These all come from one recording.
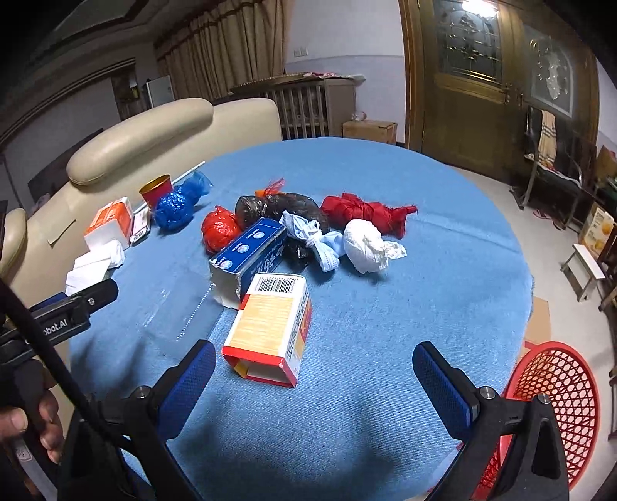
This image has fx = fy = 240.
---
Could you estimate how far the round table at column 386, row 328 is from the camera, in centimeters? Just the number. 20.4
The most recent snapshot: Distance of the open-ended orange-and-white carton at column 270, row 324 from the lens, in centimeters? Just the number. 16.6
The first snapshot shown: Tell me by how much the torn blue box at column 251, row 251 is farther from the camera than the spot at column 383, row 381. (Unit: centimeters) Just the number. 4.6
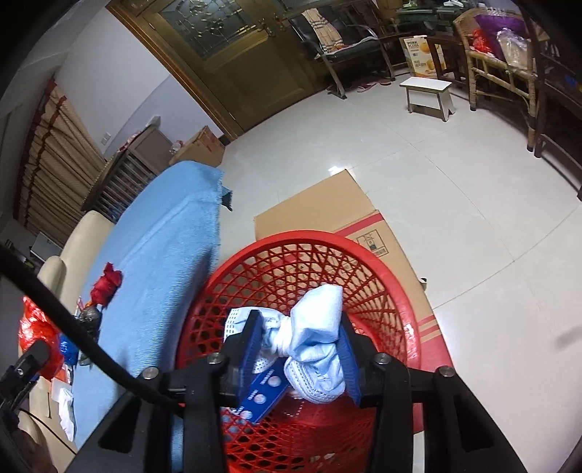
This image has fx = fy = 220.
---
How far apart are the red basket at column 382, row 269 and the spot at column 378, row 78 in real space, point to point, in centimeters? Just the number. 237.9
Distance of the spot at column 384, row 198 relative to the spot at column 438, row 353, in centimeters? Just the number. 81.7
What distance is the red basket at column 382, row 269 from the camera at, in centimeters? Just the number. 15.9
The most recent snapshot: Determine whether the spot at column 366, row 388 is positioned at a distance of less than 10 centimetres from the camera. Yes
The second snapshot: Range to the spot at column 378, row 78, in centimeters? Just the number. 156.6
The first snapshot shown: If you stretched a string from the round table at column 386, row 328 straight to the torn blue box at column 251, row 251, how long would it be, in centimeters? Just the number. 14.3
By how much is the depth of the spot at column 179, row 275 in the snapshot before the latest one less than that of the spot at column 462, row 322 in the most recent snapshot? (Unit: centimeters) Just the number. 23.4
